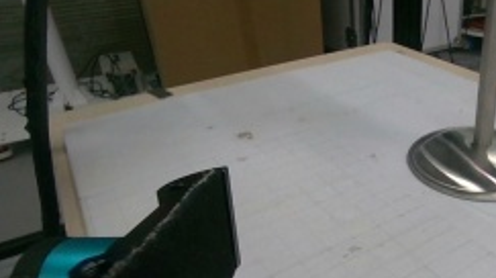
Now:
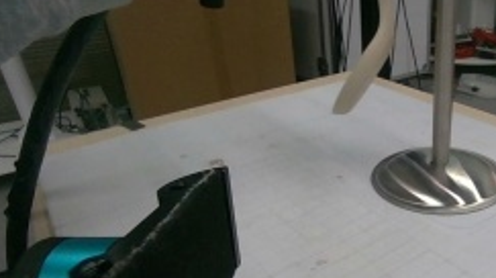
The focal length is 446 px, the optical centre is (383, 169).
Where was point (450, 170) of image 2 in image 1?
[491, 153]
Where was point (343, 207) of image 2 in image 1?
[378, 189]
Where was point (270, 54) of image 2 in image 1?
[298, 23]
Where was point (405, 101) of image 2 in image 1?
[441, 76]
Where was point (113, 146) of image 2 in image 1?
[140, 114]
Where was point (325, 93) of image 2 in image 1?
[357, 64]
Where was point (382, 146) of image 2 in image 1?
[418, 124]
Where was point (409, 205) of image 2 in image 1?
[448, 189]
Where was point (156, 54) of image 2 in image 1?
[184, 20]
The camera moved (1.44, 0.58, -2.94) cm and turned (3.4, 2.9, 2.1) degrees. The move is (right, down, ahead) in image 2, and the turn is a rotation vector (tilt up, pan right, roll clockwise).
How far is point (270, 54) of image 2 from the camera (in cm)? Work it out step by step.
In image 1: (298, 23)
Lens distortion: small
With the camera's turn undone = (298, 23) rotated by (-3.4, -2.9, -2.1) degrees = (271, 54)
Shift in x = 271 - 270 = 1 px, too small to triangulate
Depth: about 222.5 cm
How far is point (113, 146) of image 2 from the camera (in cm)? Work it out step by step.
In image 1: (140, 114)
Lens distortion: small
With the camera's turn undone = (140, 114) rotated by (-3.4, -2.9, -2.1) degrees = (110, 149)
Shift in x = 110 - 113 = -3 px, too small to triangulate
Depth: about 58.2 cm
